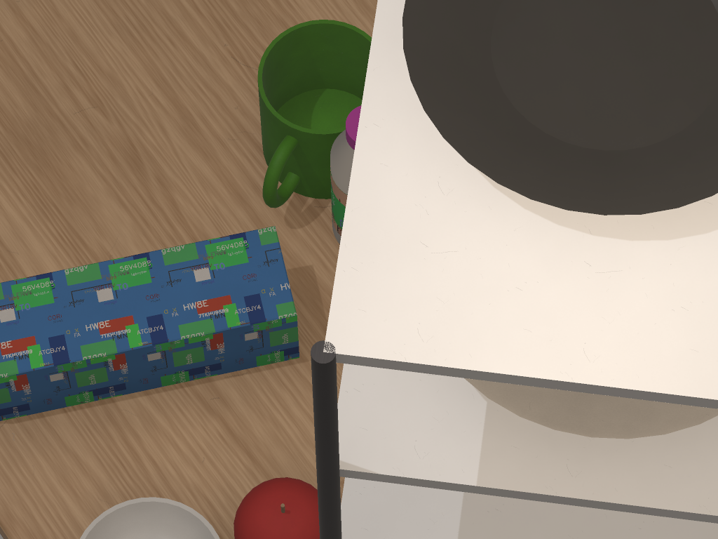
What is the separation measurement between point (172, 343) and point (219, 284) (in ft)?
0.166

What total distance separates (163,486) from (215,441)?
0.047m

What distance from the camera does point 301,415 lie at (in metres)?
2.019

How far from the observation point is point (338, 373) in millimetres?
2032

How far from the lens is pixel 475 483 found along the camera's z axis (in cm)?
152.9

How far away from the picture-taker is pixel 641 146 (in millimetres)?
1448

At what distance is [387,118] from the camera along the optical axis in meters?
1.460

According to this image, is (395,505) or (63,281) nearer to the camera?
(395,505)

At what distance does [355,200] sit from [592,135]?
11.8cm

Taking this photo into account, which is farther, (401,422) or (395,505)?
(395,505)

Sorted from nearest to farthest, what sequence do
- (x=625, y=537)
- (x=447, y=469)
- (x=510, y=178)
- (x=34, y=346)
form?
(x=510, y=178), (x=447, y=469), (x=625, y=537), (x=34, y=346)

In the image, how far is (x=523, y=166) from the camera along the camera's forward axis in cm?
143.1

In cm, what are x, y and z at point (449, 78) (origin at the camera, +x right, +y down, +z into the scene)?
(4.4, -9.2, 145.4)

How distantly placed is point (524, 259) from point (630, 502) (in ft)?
0.547

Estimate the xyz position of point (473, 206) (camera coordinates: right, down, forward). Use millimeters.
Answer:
(55, -30, 1439)

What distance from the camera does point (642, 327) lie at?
141.0 centimetres

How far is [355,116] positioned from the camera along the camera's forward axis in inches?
77.02

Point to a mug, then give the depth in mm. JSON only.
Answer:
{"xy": [310, 97], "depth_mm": 2121}
